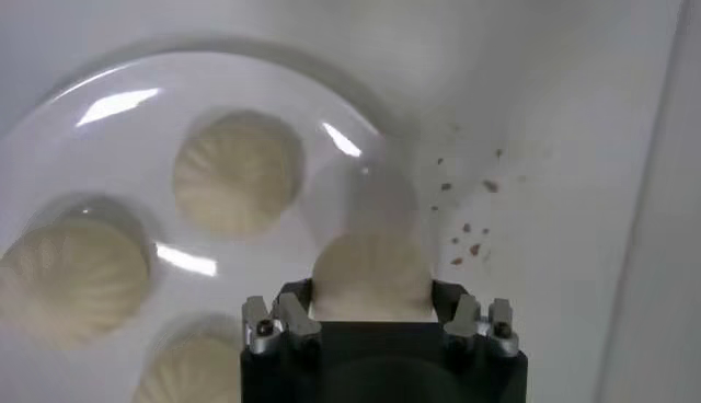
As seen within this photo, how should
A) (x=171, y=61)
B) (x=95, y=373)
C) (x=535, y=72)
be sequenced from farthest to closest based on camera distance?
(x=535, y=72), (x=95, y=373), (x=171, y=61)

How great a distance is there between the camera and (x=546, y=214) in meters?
0.336

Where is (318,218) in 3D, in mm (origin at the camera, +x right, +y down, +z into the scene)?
(-30, 13, 293)

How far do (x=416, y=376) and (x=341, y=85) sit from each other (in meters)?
0.232

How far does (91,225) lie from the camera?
0.840 ft

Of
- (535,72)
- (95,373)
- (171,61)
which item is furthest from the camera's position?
(535,72)

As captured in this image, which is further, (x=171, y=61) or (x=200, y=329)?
(x=200, y=329)

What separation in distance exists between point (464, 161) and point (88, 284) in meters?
0.305

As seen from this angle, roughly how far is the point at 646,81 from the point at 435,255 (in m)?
0.271

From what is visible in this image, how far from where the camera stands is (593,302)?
348mm

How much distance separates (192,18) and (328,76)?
11.1cm

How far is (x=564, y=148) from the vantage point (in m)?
0.335

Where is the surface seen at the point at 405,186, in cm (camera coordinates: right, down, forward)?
(4.4, -1.4, 30.8)

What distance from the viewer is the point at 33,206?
0.247 metres

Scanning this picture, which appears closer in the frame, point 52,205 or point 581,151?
point 52,205

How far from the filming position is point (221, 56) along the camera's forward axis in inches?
10.20

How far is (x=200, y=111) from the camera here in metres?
0.262

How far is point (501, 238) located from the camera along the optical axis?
0.329m

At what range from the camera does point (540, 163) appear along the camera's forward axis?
1.088ft

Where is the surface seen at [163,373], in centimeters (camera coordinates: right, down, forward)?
(-14.7, 13.1, 27.3)

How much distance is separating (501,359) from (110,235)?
267 mm

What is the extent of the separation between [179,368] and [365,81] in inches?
10.71
